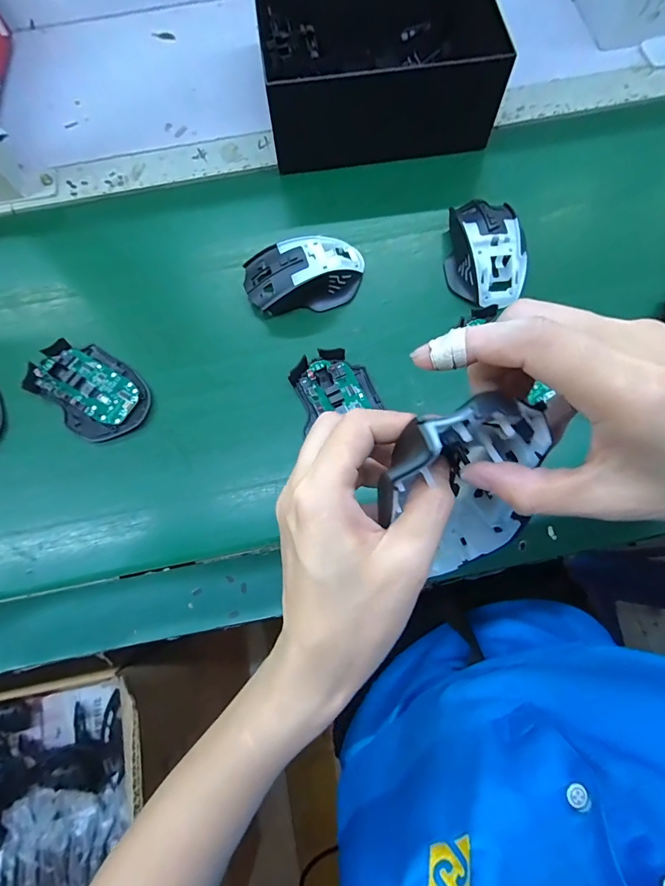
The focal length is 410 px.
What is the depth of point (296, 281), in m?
0.376
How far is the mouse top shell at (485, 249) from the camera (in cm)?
39.5
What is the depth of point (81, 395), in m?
0.367
